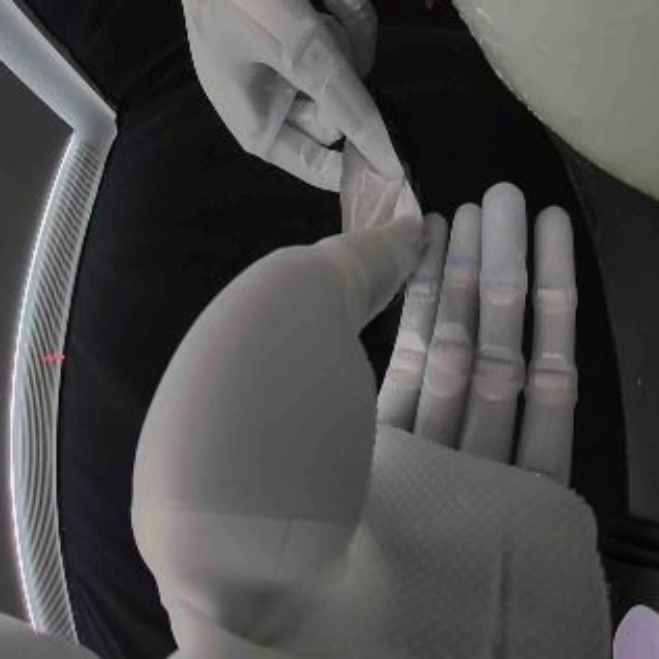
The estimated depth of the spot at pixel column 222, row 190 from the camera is 745 millimetres.
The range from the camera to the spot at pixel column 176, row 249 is 777 millimetres.
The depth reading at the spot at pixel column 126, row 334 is 809 millimetres.
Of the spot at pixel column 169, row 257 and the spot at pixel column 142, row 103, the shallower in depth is the spot at pixel column 169, row 257.
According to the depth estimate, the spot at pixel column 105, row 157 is 1038 millimetres from the camera.
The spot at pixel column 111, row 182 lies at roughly 998 millimetres from the camera.
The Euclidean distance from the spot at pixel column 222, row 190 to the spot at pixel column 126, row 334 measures 496 millimetres.
